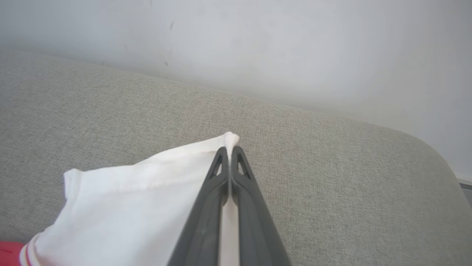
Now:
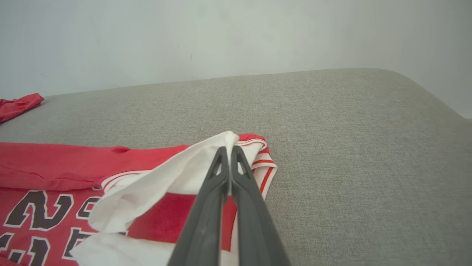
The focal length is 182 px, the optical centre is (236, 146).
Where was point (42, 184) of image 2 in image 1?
out of view
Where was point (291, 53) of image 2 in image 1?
[338, 63]
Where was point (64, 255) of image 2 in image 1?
out of view
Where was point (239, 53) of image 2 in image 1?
[263, 42]
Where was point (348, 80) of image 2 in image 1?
[426, 177]
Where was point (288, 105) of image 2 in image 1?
[339, 247]
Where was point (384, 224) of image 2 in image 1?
out of view
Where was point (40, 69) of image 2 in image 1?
out of view
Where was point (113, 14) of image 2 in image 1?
out of view
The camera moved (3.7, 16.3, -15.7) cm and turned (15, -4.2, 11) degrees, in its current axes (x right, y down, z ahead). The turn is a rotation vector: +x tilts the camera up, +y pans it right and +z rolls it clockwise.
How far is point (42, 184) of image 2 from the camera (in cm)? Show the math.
Match in image 1: out of view, so can't triangulate
Depth ≈ 19.6 cm
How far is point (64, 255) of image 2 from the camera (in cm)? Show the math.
Match in image 1: out of view, so can't triangulate
Depth ≈ 15.6 cm
